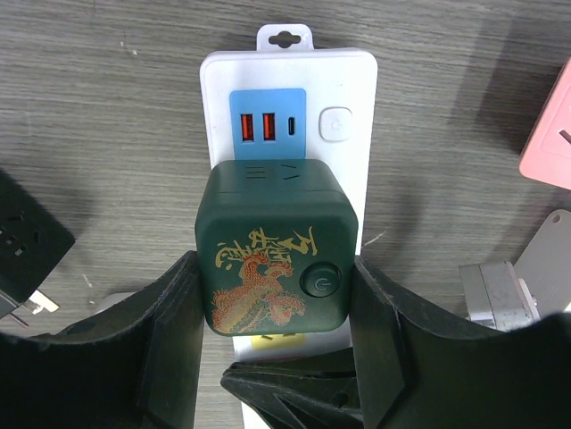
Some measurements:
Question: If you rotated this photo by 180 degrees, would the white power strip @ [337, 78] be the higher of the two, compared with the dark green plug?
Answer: no

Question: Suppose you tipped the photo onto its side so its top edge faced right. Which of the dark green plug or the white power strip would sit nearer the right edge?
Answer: the white power strip

